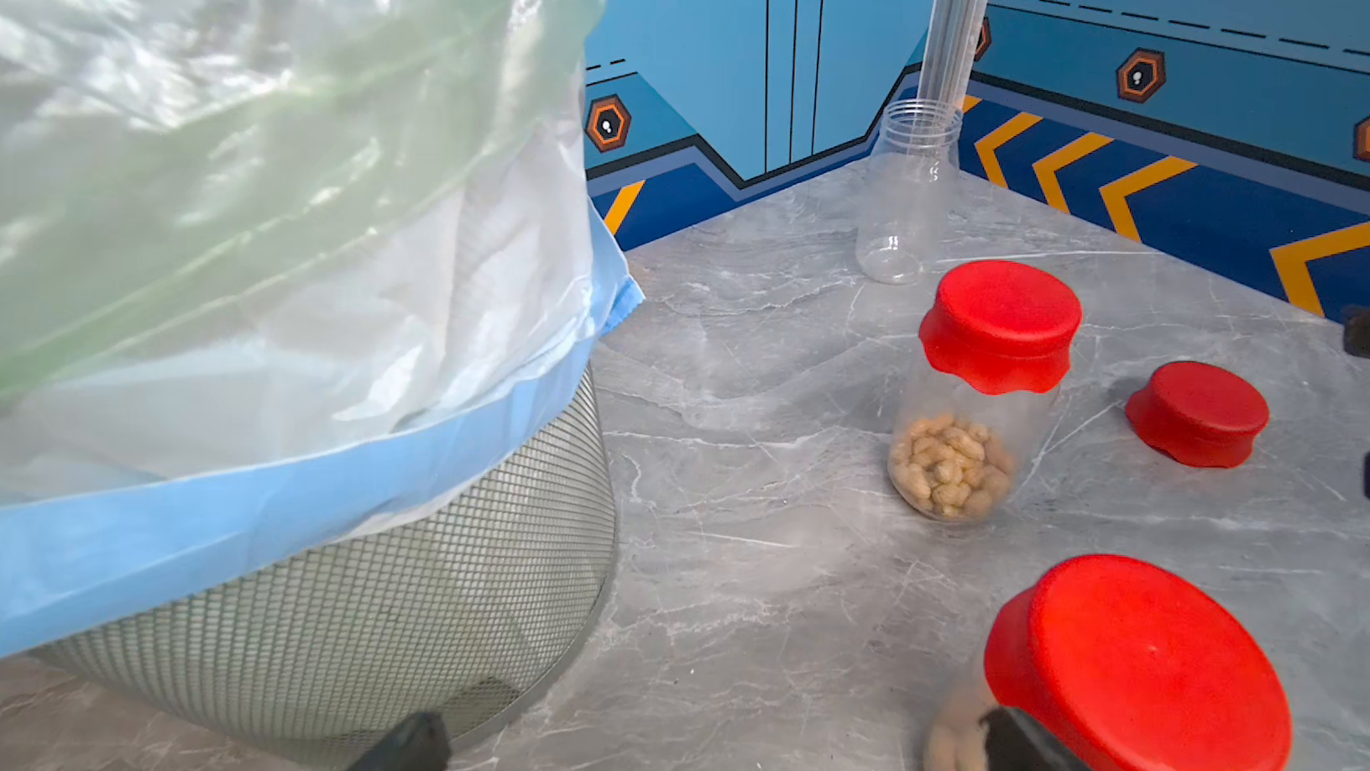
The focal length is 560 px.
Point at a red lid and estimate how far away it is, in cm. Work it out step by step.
Position in the image: (1002, 319)
Endpoints: (977, 389), (1028, 266)
Apparent size = sqrt((1028 - 977)**2 + (389 - 266)**2) = 133 px
Physical size ~ 6.7 cm
Distance = focal length * physical size / apparent size = 560 * 6.7 / 133 = 28.2 cm
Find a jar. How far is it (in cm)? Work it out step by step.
Position in the image: (980, 393)
Endpoints: (947, 520), (1018, 263)
Apparent size = sqrt((1018 - 947)**2 + (520 - 263)**2) = 267 px
Physical size ~ 14.1 cm
Distance = focal length * physical size / apparent size = 560 * 14.1 / 267 = 29.6 cm
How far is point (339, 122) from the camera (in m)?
0.092
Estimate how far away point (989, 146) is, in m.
0.727
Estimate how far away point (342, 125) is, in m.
0.093
